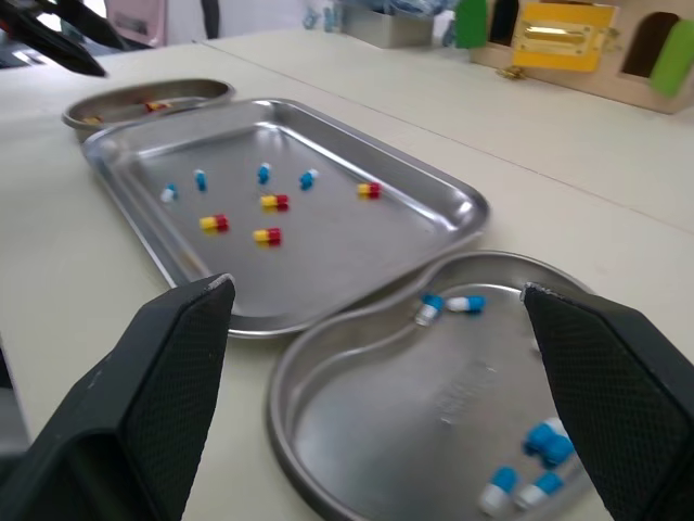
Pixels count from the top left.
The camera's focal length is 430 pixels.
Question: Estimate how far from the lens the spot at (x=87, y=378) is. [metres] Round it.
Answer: 0.06

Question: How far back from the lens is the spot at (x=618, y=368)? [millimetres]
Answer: 69

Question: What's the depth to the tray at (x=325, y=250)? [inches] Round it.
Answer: 12

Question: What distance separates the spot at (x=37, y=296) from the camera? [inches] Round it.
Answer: 10

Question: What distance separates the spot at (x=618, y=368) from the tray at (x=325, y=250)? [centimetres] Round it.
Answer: 23

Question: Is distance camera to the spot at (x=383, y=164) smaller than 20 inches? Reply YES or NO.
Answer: YES.

